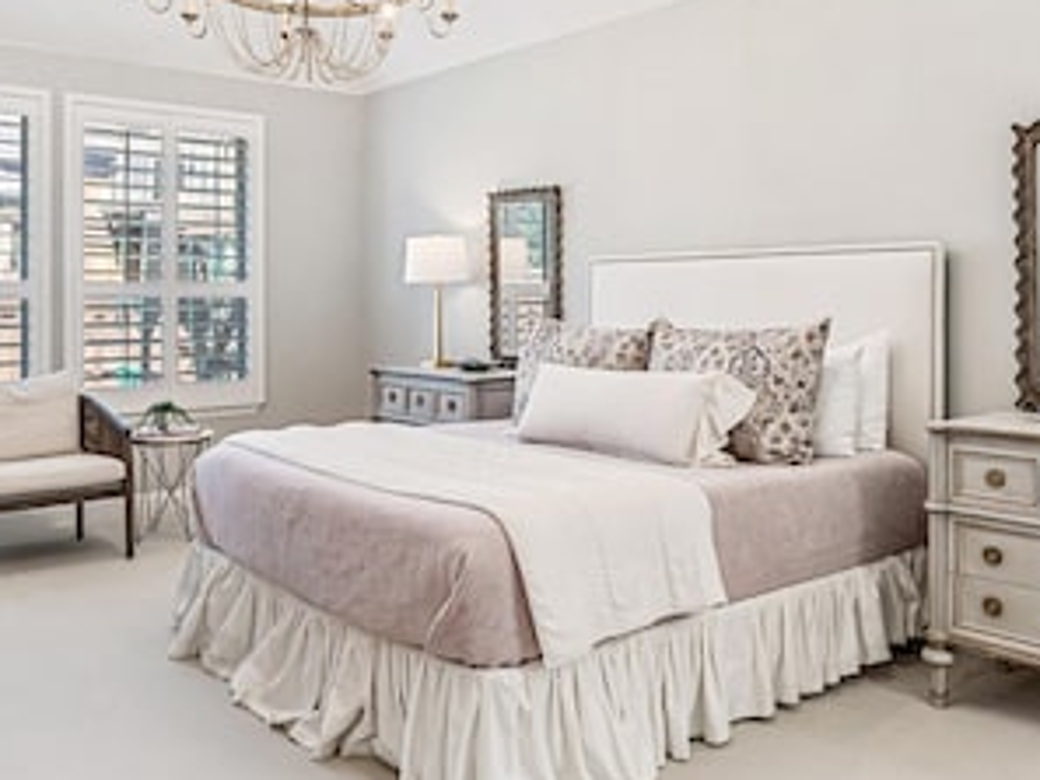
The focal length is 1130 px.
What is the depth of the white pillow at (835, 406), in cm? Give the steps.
Endpoints: (841, 344), (835, 457)
True span ≈ 39.4 cm
Apparent span = √((841 - 835)² + (457 - 344)²) = 113 px
Distance = focal length × true span / apparent span = 1130 × 39.4 / 113 = 394.0 cm
